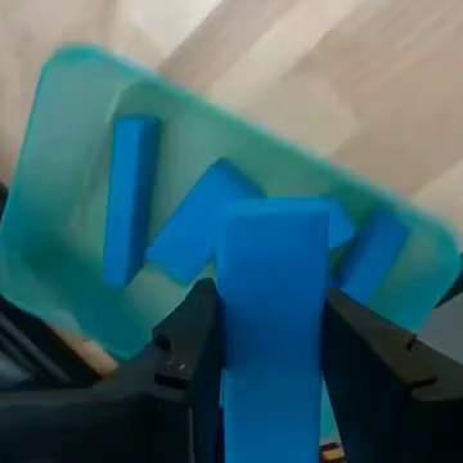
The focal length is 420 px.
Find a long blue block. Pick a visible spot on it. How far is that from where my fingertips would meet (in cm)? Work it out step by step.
Where the fingertips would meet: at (268, 308), depth ≈ 11.0 cm
Long blue block: at (373, 255), depth ≈ 21.2 cm
Ahead = object depth − fingertip depth = 21.2 − 11.0 = 10.2 cm
Right of the fingertips ≈ 6.3 cm
Down from the fingertips ≈ -0.9 cm
Distance = √(ahead² + right² + down²) = √(10.2² + 6.3² + (-0.9)²) = 12.0 cm
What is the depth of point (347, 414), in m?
0.08
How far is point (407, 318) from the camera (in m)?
0.23
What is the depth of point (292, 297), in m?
0.09
